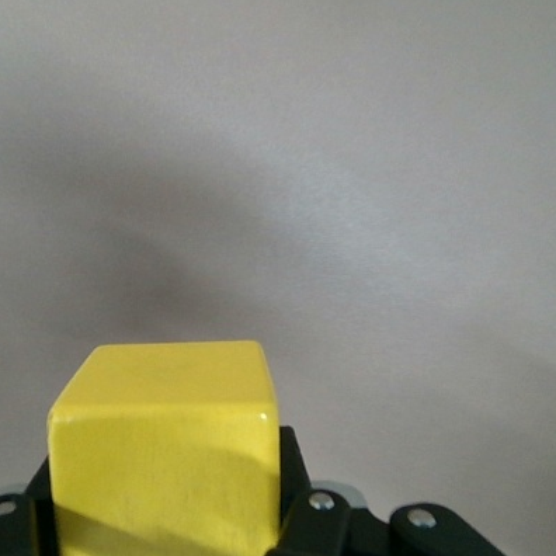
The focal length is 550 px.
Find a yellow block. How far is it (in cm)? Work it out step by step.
Position in the image: (164, 428)
Endpoints: (51, 471), (278, 464)
Apparent span = sqrt((278 - 51)^2 + (471 - 464)^2) = 227 px
Real span: about 5.0 cm
Depth = focal length * real span / apparent span = 550 * 5.0 / 227 = 12.1 cm
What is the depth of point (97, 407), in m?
0.118
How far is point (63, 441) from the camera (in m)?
0.118
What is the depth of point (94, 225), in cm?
28.6
